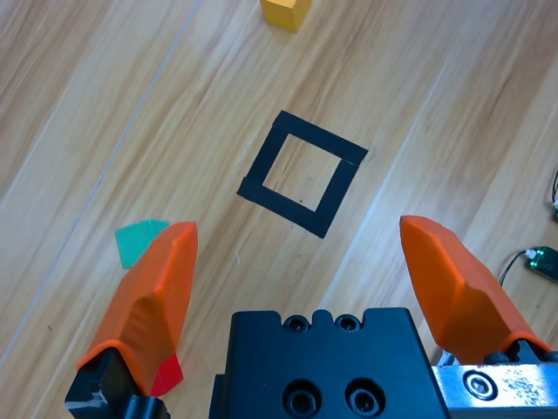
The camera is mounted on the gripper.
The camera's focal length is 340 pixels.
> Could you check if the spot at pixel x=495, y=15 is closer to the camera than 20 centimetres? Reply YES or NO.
NO.
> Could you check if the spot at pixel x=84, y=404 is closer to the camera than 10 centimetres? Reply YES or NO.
YES.
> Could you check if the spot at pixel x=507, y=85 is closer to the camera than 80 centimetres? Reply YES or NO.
YES.
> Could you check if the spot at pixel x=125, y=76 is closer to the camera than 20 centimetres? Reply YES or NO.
NO.
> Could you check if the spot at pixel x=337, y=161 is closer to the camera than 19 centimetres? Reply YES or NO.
NO.
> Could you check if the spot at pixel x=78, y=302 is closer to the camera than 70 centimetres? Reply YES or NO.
YES.
